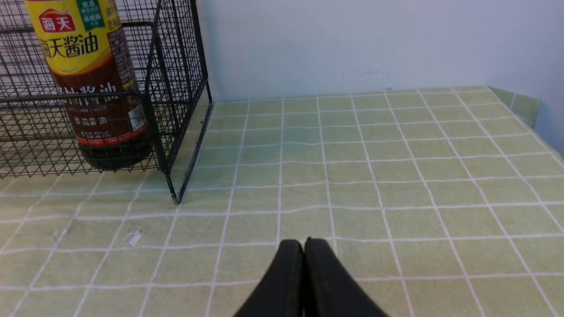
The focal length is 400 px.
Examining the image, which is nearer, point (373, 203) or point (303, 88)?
point (373, 203)

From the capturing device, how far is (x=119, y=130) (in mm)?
367

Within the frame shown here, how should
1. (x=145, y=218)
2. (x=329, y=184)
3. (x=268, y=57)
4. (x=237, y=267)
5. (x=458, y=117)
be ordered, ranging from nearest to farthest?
(x=237, y=267) < (x=145, y=218) < (x=329, y=184) < (x=458, y=117) < (x=268, y=57)

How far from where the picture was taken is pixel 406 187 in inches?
15.72

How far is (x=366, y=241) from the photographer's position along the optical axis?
34.2 cm

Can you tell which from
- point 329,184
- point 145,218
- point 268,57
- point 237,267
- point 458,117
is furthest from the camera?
point 268,57

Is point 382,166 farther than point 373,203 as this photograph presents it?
Yes

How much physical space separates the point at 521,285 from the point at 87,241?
0.360m

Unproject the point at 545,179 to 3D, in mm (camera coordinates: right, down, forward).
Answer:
(254, 14, 400)

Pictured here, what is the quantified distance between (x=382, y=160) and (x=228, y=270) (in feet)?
0.696

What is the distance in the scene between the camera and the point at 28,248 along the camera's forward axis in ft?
1.169

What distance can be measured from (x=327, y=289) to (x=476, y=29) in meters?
0.560

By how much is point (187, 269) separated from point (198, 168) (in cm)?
14.6

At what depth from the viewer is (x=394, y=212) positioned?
370mm

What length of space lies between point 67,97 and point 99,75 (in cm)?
3.1

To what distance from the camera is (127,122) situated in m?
0.366

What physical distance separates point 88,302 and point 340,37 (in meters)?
0.430

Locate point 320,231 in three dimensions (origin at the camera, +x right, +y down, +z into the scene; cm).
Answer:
(2.7, 5.8, 35.5)

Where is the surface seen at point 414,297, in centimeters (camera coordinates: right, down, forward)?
(9.1, 9.7, 29.5)

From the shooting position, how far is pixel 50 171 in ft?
1.484

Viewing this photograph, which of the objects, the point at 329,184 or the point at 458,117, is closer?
the point at 329,184

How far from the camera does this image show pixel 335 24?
21.08 inches

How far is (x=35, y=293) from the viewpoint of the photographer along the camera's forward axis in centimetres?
31.5
